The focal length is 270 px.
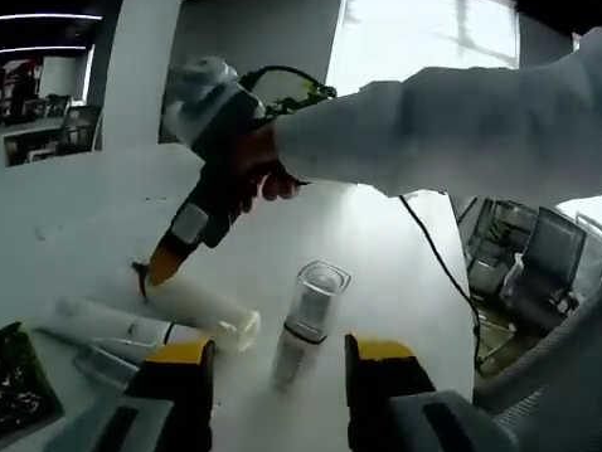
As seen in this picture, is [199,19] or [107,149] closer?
[107,149]

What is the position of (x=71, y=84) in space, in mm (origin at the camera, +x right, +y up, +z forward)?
(-4823, 2969, 3417)

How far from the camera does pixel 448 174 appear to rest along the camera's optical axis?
15.2 centimetres

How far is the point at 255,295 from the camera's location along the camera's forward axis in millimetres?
306

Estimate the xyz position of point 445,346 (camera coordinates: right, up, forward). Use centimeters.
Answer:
(18.1, -15.0, 27.1)

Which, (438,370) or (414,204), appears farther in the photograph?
(414,204)

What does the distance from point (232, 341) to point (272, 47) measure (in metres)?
3.010

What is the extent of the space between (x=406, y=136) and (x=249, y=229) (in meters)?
0.350

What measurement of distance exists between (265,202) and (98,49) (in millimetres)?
3013

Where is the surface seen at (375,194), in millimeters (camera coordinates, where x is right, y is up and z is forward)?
(259, 107, 890)

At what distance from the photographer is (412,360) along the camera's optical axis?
0.085 m

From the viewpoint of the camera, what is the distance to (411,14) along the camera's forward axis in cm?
176.4

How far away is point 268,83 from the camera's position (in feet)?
8.343

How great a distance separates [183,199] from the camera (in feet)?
1.684

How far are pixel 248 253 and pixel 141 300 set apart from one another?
0.574 feet

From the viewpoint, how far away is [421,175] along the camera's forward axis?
0.160 m

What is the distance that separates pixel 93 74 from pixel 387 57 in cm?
306.8

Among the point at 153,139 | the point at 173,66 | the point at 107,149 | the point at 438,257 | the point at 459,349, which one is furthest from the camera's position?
the point at 173,66

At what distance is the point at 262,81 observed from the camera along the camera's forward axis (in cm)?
256.3

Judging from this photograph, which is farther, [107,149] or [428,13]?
[107,149]

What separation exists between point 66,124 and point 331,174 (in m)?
2.339

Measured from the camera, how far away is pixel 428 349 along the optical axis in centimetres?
26.6

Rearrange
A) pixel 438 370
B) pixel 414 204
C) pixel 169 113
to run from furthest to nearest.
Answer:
pixel 414 204, pixel 438 370, pixel 169 113
